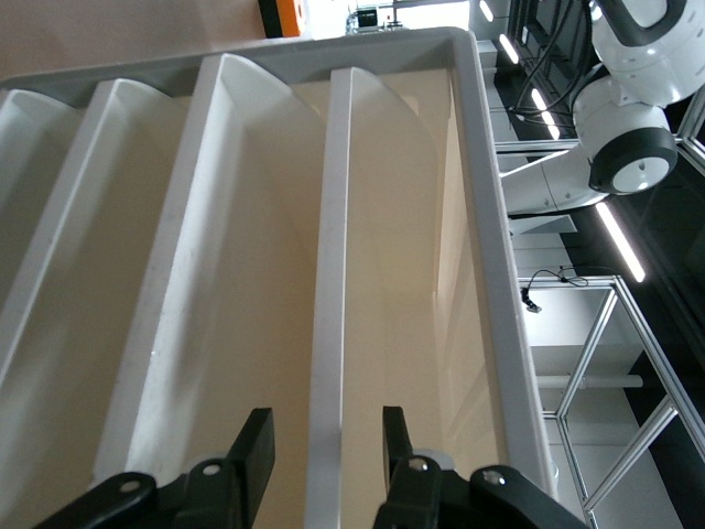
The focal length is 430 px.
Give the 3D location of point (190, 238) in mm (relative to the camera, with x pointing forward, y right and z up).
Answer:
(184, -72, 13)

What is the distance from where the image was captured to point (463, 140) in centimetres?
19.7

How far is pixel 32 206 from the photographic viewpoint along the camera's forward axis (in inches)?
9.66

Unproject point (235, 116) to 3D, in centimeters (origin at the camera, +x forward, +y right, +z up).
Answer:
(23.6, -6.7, 8.5)

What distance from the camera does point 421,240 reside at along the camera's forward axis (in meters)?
0.33

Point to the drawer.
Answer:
(386,244)

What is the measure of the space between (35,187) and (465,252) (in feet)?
0.81

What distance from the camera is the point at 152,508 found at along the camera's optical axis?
0.351 feet

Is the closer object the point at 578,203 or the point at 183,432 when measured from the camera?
the point at 183,432

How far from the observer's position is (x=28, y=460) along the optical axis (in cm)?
17.4

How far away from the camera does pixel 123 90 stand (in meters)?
0.24

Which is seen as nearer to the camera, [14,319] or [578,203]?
[14,319]

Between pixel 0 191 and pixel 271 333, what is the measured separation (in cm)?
17.2

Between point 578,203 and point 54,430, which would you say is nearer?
point 54,430

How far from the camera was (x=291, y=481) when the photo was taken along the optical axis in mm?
223

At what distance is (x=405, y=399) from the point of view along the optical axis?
0.40 m

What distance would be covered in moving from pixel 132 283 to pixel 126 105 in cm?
10.4

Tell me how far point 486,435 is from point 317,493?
0.214 feet
